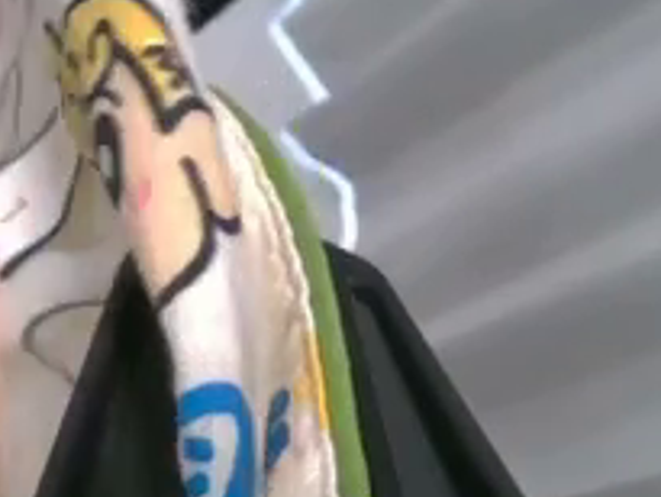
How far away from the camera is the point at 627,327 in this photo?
4.228 feet

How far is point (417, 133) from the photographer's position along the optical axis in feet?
5.14

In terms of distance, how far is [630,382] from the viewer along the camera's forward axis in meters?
1.28

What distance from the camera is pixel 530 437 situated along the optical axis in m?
1.39

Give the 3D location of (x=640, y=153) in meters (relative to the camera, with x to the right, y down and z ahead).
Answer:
(0.351, -0.109, 1.286)

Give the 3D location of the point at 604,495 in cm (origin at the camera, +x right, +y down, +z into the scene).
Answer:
(32.1, 29.5, 129.7)

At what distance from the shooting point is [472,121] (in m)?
1.48

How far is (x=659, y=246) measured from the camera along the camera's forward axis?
126.0 centimetres

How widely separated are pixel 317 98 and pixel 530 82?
0.40 metres

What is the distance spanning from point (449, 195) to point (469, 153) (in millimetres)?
65

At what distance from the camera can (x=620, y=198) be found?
51.34 inches

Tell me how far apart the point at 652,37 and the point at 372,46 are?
455 millimetres

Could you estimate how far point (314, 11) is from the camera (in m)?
1.71

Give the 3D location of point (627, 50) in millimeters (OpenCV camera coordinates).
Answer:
(338, -231, 1300)

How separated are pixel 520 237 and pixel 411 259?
190 millimetres

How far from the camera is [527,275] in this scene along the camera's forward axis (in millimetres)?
1402
